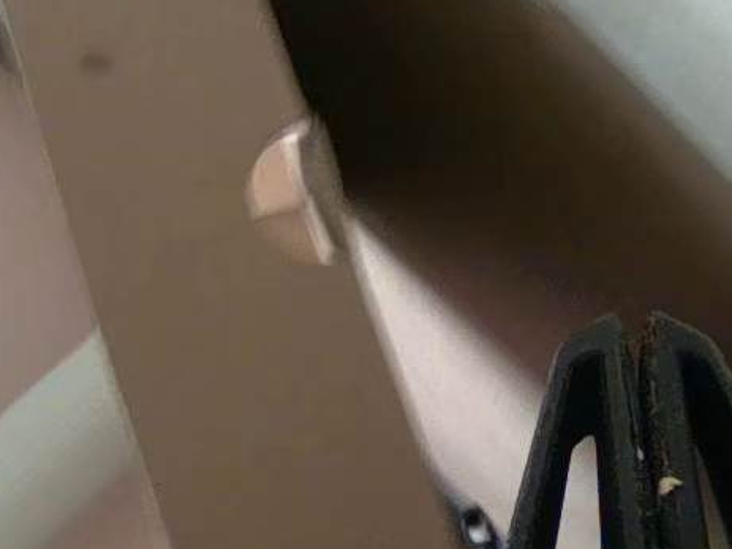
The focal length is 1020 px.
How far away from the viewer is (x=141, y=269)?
17.1 centimetres

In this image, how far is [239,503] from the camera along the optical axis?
16.0 cm

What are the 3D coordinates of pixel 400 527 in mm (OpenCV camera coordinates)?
(6, 40, 159)

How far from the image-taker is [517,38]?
0.232 m

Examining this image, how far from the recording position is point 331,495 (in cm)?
16.1

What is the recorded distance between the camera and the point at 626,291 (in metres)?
0.275

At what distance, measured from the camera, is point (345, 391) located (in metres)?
0.167

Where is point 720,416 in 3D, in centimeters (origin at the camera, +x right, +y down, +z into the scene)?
(3.7, 1.5, 10.2)

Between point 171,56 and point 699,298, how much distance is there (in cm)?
13.3

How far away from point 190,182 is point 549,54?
0.089 metres

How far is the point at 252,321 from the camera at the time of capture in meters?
0.170

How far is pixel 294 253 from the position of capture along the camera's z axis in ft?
0.572

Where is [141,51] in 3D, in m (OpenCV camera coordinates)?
(-0.036, -0.036, 0.182)

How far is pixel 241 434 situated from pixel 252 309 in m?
0.020

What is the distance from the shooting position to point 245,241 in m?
0.174
